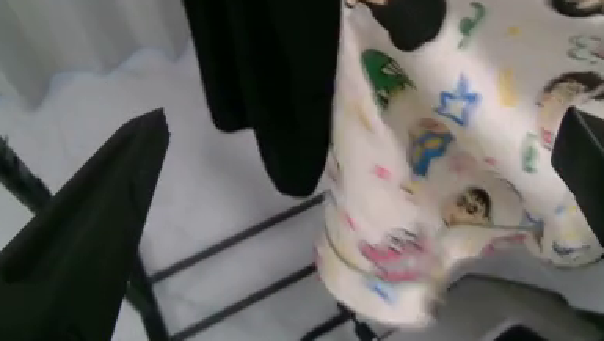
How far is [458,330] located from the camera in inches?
32.00

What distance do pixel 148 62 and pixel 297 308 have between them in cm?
83.8

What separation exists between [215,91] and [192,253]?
0.526 m

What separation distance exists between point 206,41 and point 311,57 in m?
0.162

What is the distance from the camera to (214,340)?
1.058 m

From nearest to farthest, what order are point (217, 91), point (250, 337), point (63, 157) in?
point (217, 91), point (250, 337), point (63, 157)

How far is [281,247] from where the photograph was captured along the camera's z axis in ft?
3.806

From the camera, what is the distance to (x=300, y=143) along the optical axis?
0.736 metres

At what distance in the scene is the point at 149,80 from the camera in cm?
143.8

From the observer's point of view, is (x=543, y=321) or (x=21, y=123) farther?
(x=21, y=123)

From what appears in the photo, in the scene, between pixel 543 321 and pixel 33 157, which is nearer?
pixel 543 321

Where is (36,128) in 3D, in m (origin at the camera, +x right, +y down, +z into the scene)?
(-0.694, -0.113, 1.358)

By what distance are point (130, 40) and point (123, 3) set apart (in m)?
0.120

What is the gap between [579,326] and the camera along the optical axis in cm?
81.7

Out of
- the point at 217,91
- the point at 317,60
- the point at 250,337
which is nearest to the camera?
the point at 317,60

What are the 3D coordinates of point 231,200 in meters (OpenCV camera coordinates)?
(-0.165, 0.070, 1.230)

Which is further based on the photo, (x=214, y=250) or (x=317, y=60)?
(x=214, y=250)

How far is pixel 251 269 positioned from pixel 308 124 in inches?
21.06

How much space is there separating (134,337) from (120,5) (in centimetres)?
85.1

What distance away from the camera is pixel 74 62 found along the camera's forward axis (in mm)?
1420

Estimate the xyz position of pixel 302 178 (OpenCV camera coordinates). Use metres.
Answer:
(0.001, 0.012, 0.830)

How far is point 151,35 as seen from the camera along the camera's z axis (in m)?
1.444

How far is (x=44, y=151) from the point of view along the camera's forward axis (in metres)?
1.324
